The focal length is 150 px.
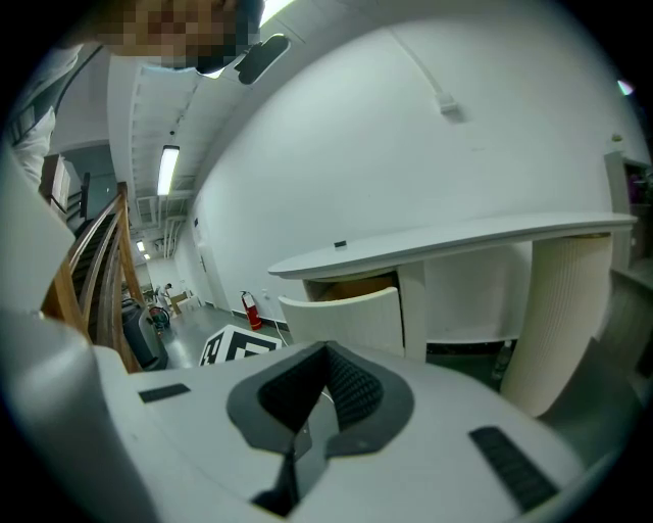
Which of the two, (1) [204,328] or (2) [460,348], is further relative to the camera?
(1) [204,328]

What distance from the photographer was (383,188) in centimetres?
73.2

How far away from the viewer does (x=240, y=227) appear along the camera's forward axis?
58.72 inches

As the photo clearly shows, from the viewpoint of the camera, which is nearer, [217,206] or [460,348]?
[460,348]

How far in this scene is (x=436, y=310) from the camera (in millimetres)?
709

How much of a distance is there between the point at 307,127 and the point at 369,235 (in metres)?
0.847

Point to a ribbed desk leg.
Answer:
(562,317)

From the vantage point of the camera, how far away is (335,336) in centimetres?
23.5

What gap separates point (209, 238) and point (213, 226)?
32.7cm

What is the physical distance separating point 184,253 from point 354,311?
215.12 inches

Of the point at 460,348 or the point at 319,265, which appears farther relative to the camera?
the point at 460,348

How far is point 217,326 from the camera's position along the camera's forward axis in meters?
1.933

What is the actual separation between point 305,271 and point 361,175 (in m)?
0.727

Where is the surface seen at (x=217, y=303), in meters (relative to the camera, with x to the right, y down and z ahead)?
(-2.156, 0.851, 2.593)

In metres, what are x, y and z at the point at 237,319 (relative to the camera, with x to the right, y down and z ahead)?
(-1.350, 0.876, 2.027)

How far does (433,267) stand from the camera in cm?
67.8

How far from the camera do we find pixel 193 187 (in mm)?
2204

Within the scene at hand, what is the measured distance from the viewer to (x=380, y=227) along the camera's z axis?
31.19 inches
